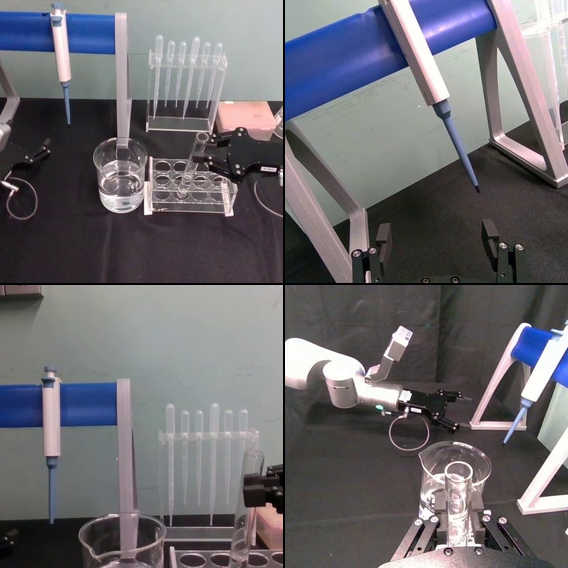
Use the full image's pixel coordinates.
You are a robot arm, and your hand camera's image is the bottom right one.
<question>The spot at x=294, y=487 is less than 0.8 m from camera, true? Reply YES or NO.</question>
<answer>YES</answer>
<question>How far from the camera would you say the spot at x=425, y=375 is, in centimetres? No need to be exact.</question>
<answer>The spot at x=425, y=375 sits about 90 cm away.</answer>
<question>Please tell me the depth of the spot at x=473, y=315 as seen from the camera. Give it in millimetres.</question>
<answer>I'd say 813 mm.</answer>
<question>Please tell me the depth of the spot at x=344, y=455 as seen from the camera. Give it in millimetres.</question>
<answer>Somewhere near 489 mm.</answer>
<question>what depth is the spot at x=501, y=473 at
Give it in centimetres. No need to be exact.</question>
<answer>The depth is 48 cm.</answer>
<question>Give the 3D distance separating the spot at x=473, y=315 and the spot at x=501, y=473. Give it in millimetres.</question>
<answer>~595 mm</answer>
